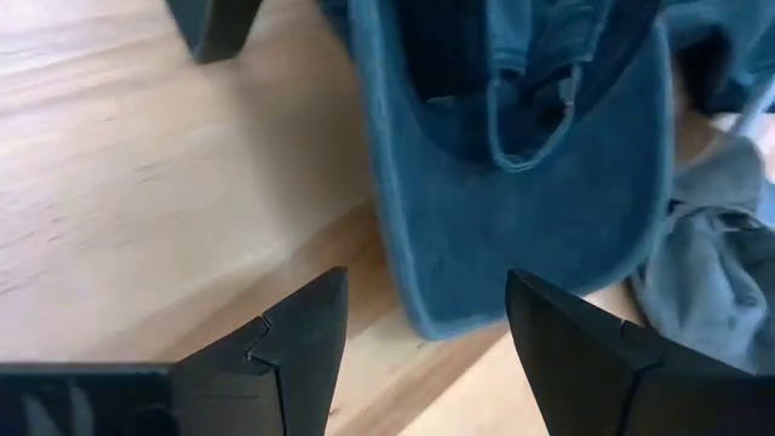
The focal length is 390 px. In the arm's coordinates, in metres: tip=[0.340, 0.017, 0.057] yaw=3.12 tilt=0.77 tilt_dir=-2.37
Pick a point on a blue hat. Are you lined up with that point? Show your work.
Blue hat: pixel (517, 95)
Where the gripper would land if it went straight down: (324, 289)
Gap right in the picture ≈ 0.075 m
Gap up in the picture ≈ 0.091 m
Picture right, in the arm's axes = (cos(yaw), sin(yaw)) = (cos(3.12), sin(3.12)) = (-1.000, 0.022)
Picture up, in the arm's axes = (-sin(yaw), cos(yaw)) = (-0.022, -1.000)
Move = gap right * picture right + gap up * picture up = 0.075 * (-1.000, 0.022) + 0.091 * (-0.022, -1.000) = (-0.077, -0.089) m
New position = tip + move = (0.340, 0.017) + (-0.077, -0.089) = (0.263, -0.072) m
Length of the move = sqrt((-0.077)^2 + (-0.089)^2) = 0.118 m
Lined up (within 0.02 m)? 0.118 >= 0.02, so no
